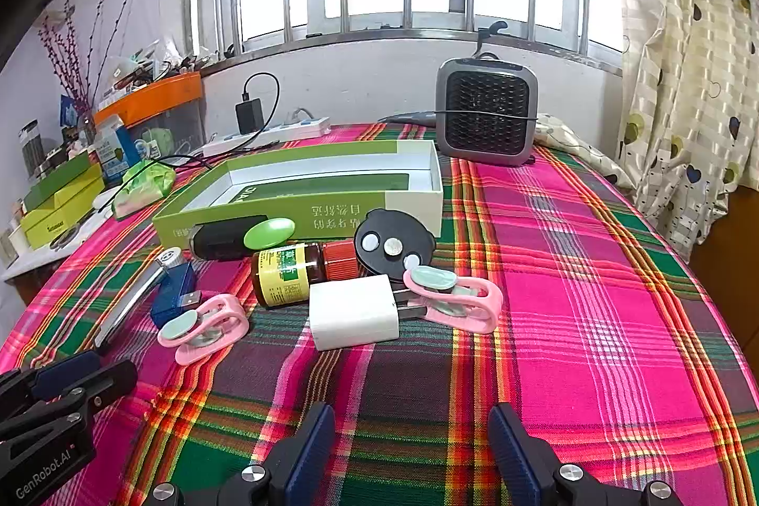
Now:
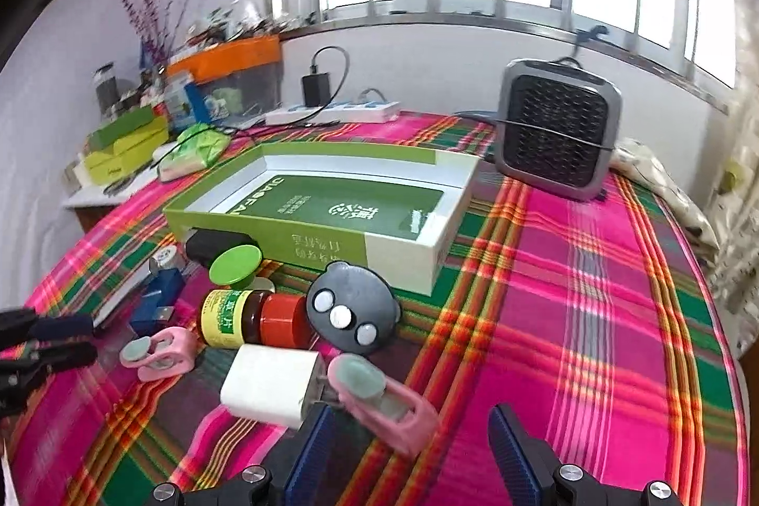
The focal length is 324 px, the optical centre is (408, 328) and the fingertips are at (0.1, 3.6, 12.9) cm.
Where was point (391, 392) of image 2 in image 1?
[461, 284]
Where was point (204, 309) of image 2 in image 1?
[261, 263]
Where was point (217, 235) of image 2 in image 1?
[228, 223]
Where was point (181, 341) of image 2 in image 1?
[233, 304]
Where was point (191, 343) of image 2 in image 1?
[241, 308]
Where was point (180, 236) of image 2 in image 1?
[174, 243]
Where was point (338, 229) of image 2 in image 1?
[357, 192]
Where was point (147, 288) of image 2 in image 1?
[160, 285]
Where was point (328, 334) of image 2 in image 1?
[380, 268]
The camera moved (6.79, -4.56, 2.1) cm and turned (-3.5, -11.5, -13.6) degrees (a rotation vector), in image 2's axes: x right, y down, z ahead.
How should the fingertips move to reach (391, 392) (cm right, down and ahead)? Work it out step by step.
In image 1: (461, 284)
Lens distortion: small
Corrected for the turn = (461, 284) rotated by (3.5, 11.5, 13.6) degrees = (543, 283)
Parallax in x = 543 - 391 = 152 px
Pixels from centre = 543 - 408 = 135 px
Depth = (focal length × move right - pixels from centre × move ahead) / parallax = (324 × 6.79 - 135 × 2.1) / 152 = (2199.96 - 283.5) / 152 = 1916.46 / 152 = 12.6 cm
Right of the camera = (x - centre x) × depth / focal length = (391 - 408) × 12.6 / 324 = -0.7 cm
Down from the camera = (y - centre y) × depth / focal length = (392 - 328) × 12.6 / 324 = 2.5 cm
Offset = (right, down, depth) - fingertips = (-0.7, 2.5, 12.6) - (0.1, 3.6, 12.9) = (-0.8, -1.1, -0.3) cm
Between the fingers? maybe
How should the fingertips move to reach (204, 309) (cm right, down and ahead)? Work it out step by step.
In image 1: (261, 263)
Lens distortion: too large to triangulate
Depth ≈ 13.8 cm
Right of the camera ≈ -10.1 cm
Down from the camera ≈ -1.0 cm
Offset = (right, down, depth) - fingertips = (-10.1, -1.0, 13.8) - (0.1, 3.6, 12.9) = (-10.2, -4.6, 0.9) cm
Between the fingers? no
